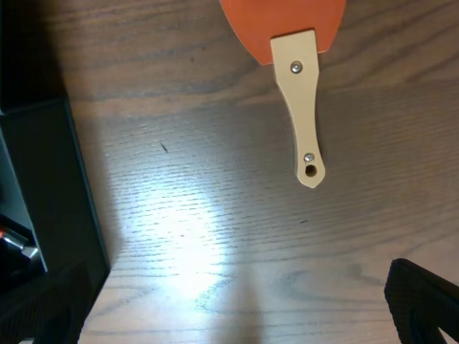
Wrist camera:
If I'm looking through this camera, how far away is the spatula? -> 229 mm
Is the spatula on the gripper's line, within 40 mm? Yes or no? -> no
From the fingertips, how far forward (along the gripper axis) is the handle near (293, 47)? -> 178 mm
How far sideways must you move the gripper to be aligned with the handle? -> 41 mm right
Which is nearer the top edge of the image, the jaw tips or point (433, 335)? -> the jaw tips
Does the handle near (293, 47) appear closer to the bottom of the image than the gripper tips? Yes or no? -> no
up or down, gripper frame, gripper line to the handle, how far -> 59 mm up
